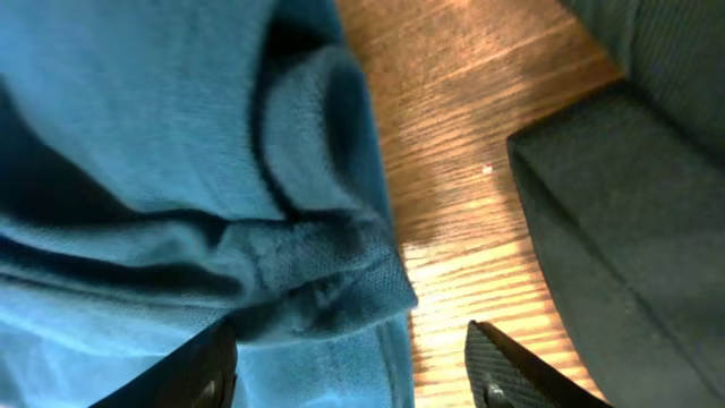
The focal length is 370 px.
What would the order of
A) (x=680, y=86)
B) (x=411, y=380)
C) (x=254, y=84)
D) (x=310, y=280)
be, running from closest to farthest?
1. (x=680, y=86)
2. (x=254, y=84)
3. (x=310, y=280)
4. (x=411, y=380)

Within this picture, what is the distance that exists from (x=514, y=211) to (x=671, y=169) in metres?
0.042

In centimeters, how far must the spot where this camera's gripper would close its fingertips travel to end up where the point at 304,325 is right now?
3.3

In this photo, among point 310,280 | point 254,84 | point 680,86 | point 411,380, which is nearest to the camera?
point 680,86

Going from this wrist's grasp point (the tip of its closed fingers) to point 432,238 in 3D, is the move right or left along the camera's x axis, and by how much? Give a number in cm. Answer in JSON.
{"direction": "right", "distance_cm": 2.4}

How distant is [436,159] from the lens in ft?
0.356

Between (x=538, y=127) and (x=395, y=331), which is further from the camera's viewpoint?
(x=395, y=331)

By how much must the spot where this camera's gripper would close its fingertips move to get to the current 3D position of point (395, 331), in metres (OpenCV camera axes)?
(0.014, 0.013, 0.041)

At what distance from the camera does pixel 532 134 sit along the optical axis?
0.267ft

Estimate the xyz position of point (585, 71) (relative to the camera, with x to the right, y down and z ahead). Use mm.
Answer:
(55, -32, 89)

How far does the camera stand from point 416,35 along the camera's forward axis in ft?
0.309

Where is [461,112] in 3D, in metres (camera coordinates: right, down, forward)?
(0.028, -0.025, 0.101)

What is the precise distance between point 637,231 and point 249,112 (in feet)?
0.323

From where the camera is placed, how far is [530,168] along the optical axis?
0.272 ft

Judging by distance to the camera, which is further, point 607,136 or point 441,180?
point 441,180

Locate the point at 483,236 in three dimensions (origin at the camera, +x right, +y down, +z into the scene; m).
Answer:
(0.040, 0.011, 0.117)

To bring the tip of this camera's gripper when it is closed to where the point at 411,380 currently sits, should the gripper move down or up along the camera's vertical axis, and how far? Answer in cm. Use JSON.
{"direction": "down", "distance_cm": 3.8}

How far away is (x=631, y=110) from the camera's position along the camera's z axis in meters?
0.071

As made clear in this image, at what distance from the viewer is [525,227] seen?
0.367 ft

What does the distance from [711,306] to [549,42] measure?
0.267 ft

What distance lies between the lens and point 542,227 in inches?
3.98

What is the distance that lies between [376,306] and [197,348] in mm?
58

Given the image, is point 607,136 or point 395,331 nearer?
point 607,136

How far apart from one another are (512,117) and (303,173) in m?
0.058

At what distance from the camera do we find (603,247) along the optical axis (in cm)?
9.0

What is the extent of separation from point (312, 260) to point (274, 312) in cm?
2.6

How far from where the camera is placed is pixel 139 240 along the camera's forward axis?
0.124 metres
